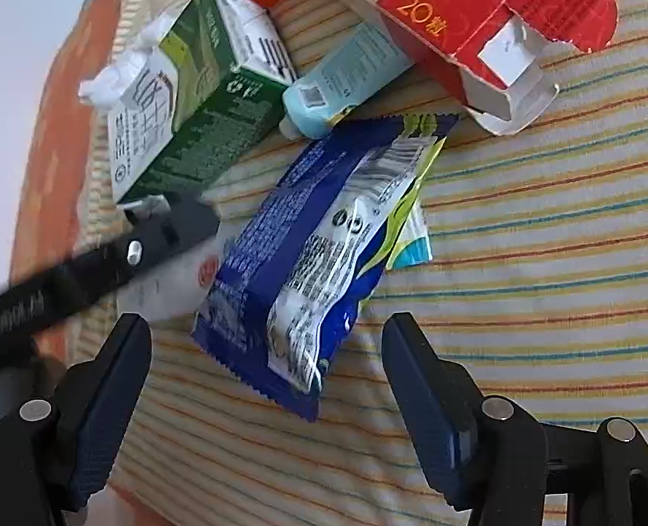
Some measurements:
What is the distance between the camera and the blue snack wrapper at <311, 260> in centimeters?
I'd estimate 12.9 centimetres.

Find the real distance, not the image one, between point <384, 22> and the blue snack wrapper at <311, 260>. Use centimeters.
I'd say 8.0 centimetres.

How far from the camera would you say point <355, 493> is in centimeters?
Around 14.5 centimetres.

